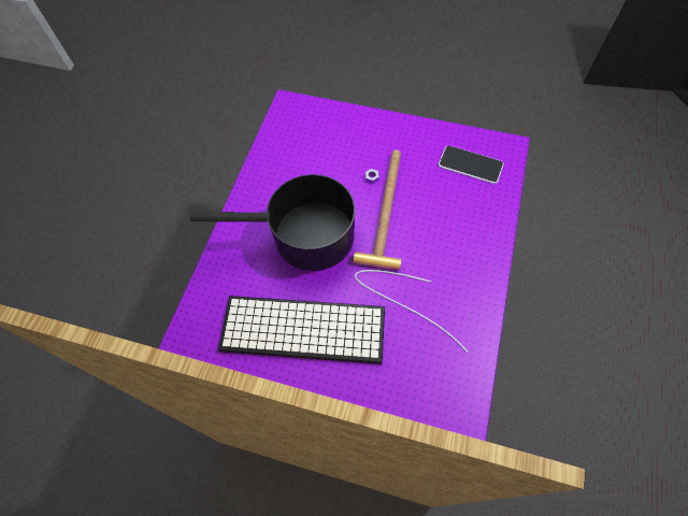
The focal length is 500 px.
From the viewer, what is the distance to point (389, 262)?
1163 millimetres

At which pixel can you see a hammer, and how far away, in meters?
[384,223], 1.212 meters

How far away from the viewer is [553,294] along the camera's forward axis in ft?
6.40

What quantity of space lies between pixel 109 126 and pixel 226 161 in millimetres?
634

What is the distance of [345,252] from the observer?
1178 millimetres

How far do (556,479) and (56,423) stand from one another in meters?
1.80

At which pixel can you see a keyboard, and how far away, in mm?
[303, 329], 1102 mm

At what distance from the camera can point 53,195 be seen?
2.23 metres

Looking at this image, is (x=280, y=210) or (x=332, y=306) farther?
(x=280, y=210)

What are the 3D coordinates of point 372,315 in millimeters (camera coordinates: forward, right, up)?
(1116, 64, -128)

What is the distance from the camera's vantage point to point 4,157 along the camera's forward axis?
2338mm

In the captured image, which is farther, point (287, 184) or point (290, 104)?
point (290, 104)

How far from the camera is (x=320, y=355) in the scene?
1.08 metres

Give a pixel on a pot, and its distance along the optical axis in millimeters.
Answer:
[304, 220], 1246 millimeters

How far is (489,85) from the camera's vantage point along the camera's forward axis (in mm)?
2467

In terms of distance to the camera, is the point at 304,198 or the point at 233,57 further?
the point at 233,57

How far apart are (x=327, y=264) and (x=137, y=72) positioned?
1.99m

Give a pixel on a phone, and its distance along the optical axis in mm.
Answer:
(471, 165), 1306 mm

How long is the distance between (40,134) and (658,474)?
114.58 inches

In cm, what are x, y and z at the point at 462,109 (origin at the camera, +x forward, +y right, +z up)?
(240.1, 57.0, 71.5)

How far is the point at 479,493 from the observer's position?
85.4 cm
